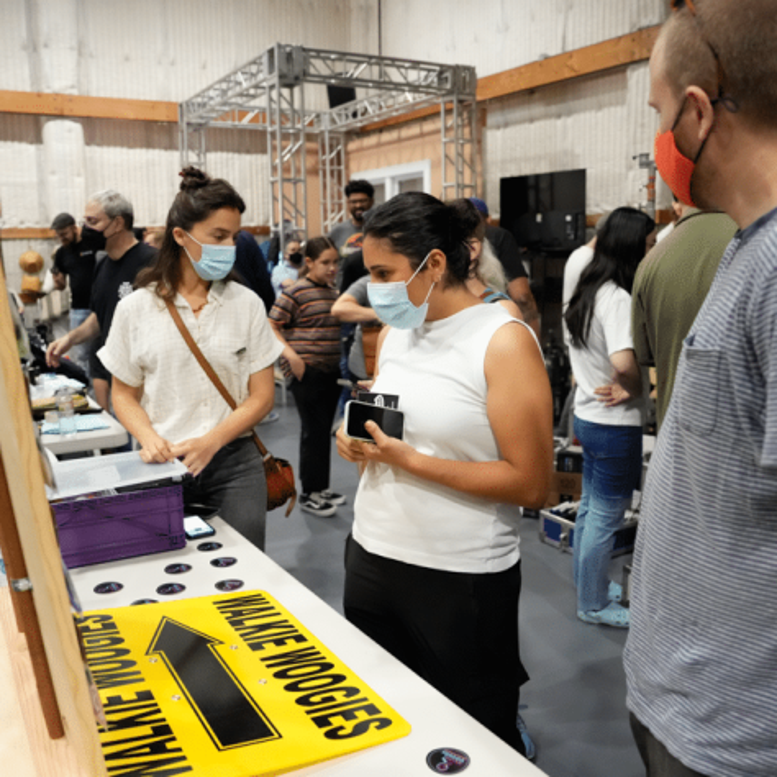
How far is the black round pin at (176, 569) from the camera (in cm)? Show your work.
Endpoints: (164, 568), (191, 568)
Real span ~ 5.9 cm
Span in pixels = 191 - 164 = 27 px
Focal length ~ 760 px
Depth = focal length * real span / span in pixels = 760 * 5.9 / 27 = 166.1 cm
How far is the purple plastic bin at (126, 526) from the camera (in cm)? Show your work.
Endpoints: (57, 536), (184, 513)
Real span ~ 28.7 cm
Span in pixels = sqrt((184 - 57)**2 + (536 - 513)**2) = 129 px
Depth = focal length * real span / span in pixels = 760 * 28.7 / 129 = 169.1 cm
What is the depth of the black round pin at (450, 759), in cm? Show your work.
Endpoints: (425, 760), (470, 760)
Real span ~ 5.9 cm
Span in pixels = 470 - 425 = 45 px
Depth = focal length * real span / span in pixels = 760 * 5.9 / 45 = 99.6 cm
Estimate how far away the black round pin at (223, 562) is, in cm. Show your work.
Endpoints: (210, 562), (236, 561)
Real span ~ 5.9 cm
Span in pixels = sqrt((236 - 210)**2 + (562 - 561)**2) = 26 px
Depth = focal length * real span / span in pixels = 760 * 5.9 / 26 = 172.5 cm
